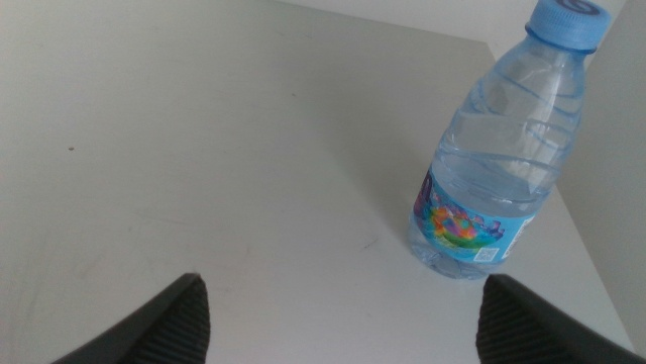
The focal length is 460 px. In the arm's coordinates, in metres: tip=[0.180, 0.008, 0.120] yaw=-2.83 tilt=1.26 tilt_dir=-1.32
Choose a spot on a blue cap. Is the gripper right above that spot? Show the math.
Blue cap: pixel (568, 23)
Where the gripper would land: below the image
Gap right in the image ≈ 0.090 m
Gap up in the image ≈ 0.121 m
Image right, in the arm's axes = (cos(yaw), sin(yaw)) = (cos(-2.83), sin(-2.83)) = (-0.952, -0.307)
Image up, in the arm's axes = (-sin(yaw), cos(yaw)) = (0.307, -0.952)
Move = gap right × image right + gap up × image up = 0.090 × (-0.952, -0.307) + 0.121 × (0.307, -0.952) = (-0.049, -0.143) m
New position = tip + move = (0.180, 0.008) + (-0.049, -0.143) = (0.131, -0.135) m
Length of the move = √((-0.049)² + (-0.143)²) = 0.151 m
Lined up (within 0.02 m)? 0.151 ≥ 0.02, so no
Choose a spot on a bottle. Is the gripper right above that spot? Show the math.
Bottle: pixel (503, 150)
Where the gripper would land: below the image
Gap right in the image ≈ 0.088 m
Gap up in the image ≈ 0.116 m
Image right, in the arm's axes = (cos(yaw), sin(yaw)) = (cos(-2.83), sin(-2.83)) = (-0.952, -0.307)
Image up, in the arm's axes = (-sin(yaw), cos(yaw)) = (0.307, -0.952)
Move = gap right × image right + gap up × image up = 0.088 × (-0.952, -0.307) + 0.116 × (0.307, -0.952) = (-0.048, -0.137) m
New position = tip + move = (0.180, 0.008) + (-0.048, -0.137) = (0.132, -0.129) m
Length of the move = √((-0.048)² + (-0.137)²) = 0.145 m
Lined up (within 0.02 m)? 0.145 ≥ 0.02, so no
